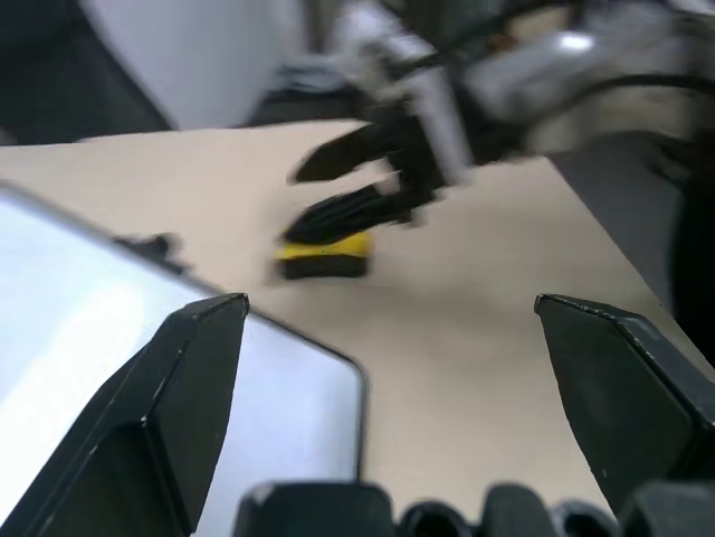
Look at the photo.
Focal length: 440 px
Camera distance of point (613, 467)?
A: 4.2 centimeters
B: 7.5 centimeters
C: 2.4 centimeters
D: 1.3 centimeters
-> B
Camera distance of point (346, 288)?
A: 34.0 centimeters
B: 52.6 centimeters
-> A
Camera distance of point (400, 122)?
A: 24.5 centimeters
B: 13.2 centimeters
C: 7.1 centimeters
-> A
